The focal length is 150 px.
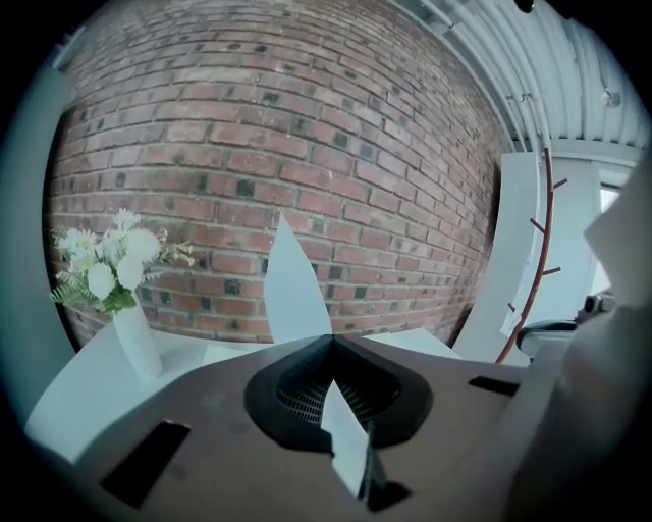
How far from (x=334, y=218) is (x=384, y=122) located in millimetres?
339

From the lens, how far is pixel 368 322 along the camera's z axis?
20.61 inches

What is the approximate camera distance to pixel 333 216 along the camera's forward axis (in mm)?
382

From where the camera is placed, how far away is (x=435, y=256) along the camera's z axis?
0.576 m

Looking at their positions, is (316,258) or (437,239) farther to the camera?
(437,239)

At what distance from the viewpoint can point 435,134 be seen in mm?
423

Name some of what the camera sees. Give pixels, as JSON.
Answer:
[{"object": "paper", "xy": [294, 292]}]

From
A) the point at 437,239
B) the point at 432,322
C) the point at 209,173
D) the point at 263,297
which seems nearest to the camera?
the point at 209,173

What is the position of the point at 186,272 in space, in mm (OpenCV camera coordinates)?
(-336, 30, 287)

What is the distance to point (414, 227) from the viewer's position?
19.24 inches

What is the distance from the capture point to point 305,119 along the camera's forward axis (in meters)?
0.289

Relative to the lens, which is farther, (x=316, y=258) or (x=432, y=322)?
(x=432, y=322)

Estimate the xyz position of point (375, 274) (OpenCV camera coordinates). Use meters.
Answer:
(0.148, 0.048, 0.478)

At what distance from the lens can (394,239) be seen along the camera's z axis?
470 millimetres

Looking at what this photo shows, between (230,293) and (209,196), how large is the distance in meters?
0.230

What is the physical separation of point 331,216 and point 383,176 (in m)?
0.200

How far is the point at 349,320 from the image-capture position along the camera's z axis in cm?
49.0

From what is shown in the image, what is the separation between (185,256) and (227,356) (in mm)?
253
